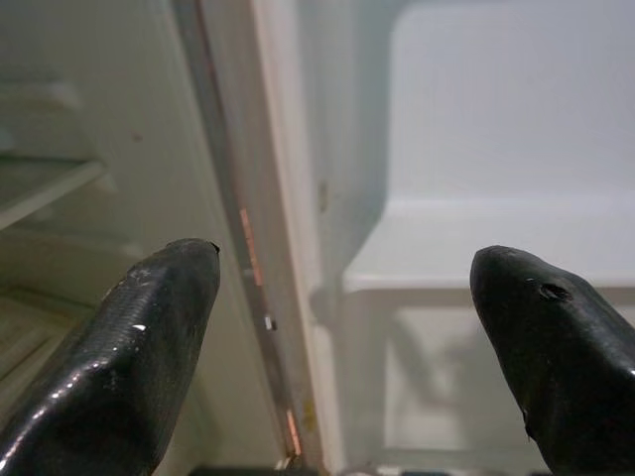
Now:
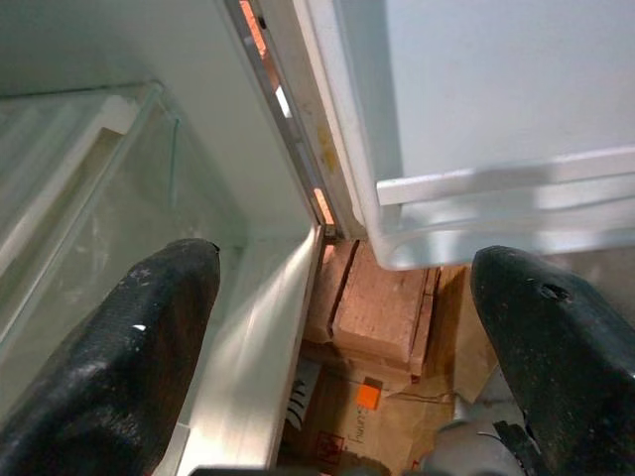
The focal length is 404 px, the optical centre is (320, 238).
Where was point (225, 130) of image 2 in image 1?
[222, 369]
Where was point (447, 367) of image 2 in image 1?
out of view
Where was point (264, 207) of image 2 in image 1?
[238, 433]
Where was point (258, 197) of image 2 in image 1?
[235, 424]
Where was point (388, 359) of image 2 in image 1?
out of view
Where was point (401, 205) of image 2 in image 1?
out of view
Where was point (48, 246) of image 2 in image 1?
out of view
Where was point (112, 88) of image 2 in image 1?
hidden
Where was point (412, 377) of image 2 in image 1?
out of view
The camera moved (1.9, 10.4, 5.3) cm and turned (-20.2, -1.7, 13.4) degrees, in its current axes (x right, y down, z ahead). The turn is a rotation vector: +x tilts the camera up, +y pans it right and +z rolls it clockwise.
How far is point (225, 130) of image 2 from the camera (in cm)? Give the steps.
Same point in image 1: (222, 369)
Lens distortion: small
Corrected for the turn = (222, 369) rotated by (20.2, 1.7, -13.4) degrees = (255, 240)
Shift in y = 240 - 130 = 110 px
Pixels from centre = 240 - 238 = 2 px
Depth = (focal length * move down - pixels from centre * move ahead) / shift = (404 * 10.4 - 2 * 5.3) / 110 = (4201.6 - 10.6) / 110 = 4191 / 110 = 38.1 cm
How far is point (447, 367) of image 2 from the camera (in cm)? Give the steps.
Same point in image 1: out of view, so can't triangulate
Estimated depth: about 56.8 cm
